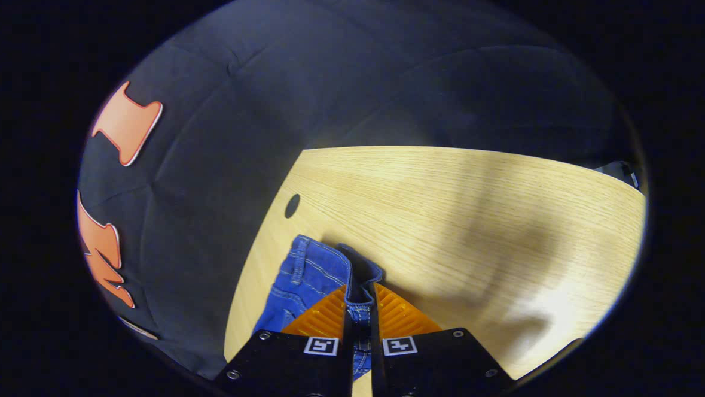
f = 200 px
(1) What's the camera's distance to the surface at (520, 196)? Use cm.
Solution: 9.9 cm
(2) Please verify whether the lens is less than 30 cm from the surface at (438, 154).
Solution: yes
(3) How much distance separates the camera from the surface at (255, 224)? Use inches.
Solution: 20.2 in
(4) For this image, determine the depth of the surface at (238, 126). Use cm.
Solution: 42.8 cm
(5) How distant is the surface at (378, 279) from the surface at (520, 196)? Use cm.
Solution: 13.6 cm
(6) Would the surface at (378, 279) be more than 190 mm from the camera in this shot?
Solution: no
